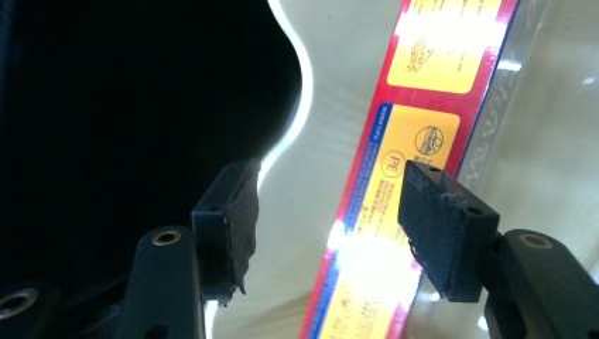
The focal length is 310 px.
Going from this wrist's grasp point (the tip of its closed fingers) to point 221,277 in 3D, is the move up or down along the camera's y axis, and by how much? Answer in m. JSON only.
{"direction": "down", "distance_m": 0.020}

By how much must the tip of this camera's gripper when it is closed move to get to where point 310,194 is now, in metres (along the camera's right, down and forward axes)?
(-0.001, 0.012, 0.115)

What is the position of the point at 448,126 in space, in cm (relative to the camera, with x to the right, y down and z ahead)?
(6.6, -1.9, 13.4)

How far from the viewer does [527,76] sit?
0.222m

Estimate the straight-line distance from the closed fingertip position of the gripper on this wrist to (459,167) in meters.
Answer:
0.063

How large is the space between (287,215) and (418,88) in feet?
0.412

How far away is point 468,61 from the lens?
0.131m

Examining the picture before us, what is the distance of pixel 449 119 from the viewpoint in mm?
134

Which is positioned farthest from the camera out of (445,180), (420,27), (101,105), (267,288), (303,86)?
(101,105)

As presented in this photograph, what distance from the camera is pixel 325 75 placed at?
20.1 centimetres

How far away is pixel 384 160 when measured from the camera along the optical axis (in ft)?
0.504

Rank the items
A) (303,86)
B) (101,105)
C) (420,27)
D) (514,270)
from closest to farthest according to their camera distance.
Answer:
1. (514,270)
2. (420,27)
3. (303,86)
4. (101,105)

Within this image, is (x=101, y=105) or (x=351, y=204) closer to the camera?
(x=351, y=204)

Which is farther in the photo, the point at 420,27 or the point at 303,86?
the point at 303,86

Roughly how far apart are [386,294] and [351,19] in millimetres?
167

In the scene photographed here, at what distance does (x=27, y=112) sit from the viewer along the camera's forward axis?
614mm

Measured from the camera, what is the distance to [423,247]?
3.43 inches

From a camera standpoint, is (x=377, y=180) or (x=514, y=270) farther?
(x=377, y=180)

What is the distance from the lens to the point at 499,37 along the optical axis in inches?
4.87

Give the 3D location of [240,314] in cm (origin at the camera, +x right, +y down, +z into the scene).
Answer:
(-4.4, 11.1, 23.4)

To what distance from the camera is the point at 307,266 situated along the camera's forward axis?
0.828ft

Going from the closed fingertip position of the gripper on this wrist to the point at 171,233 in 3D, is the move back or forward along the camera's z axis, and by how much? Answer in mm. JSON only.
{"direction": "back", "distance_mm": 41}

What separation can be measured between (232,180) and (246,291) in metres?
0.171

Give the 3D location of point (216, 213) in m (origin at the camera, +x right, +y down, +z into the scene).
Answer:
(-0.019, 0.010, 0.072)

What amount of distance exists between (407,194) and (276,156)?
0.390ft

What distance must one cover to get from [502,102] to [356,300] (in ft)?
0.402

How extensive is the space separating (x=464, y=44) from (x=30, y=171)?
82.6 centimetres
